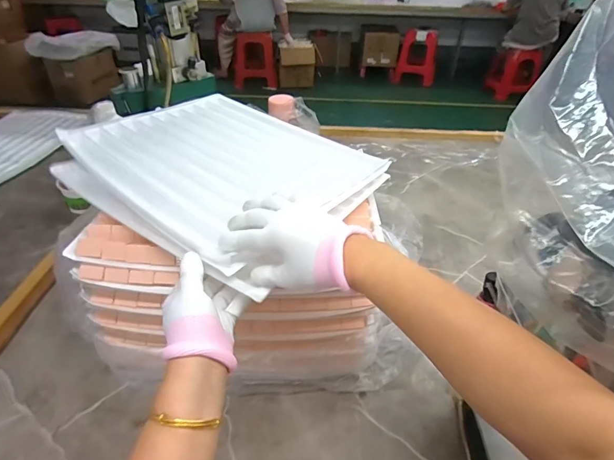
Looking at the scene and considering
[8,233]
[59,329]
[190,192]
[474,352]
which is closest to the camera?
[474,352]

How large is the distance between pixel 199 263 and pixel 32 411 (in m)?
0.384

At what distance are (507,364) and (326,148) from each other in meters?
0.419

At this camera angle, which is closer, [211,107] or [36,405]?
[36,405]

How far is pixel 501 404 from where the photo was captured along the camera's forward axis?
0.282 metres

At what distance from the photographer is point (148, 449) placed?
0.280 m

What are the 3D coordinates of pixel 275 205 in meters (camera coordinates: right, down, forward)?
(-0.032, -0.025, 0.389)

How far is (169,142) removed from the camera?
1.968ft

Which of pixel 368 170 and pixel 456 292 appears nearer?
pixel 456 292

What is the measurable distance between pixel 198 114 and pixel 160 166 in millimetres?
200

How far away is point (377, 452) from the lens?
0.507m

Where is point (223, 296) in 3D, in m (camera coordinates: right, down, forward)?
(-0.091, 0.073, 0.420)

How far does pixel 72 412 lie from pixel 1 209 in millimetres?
592

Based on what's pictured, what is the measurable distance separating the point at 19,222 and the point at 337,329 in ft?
2.572

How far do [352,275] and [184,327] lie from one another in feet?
0.489

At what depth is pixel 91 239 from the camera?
47.7 cm

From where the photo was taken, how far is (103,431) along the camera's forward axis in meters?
0.537

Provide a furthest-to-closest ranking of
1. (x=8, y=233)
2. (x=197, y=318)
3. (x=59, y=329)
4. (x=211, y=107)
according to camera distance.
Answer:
(x=8, y=233)
(x=211, y=107)
(x=59, y=329)
(x=197, y=318)

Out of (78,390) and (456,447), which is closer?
(456,447)

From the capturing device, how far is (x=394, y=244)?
695mm

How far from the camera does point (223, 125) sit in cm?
65.4

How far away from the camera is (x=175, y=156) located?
0.560 m

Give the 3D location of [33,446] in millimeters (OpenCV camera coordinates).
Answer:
(-359, 285, 503)
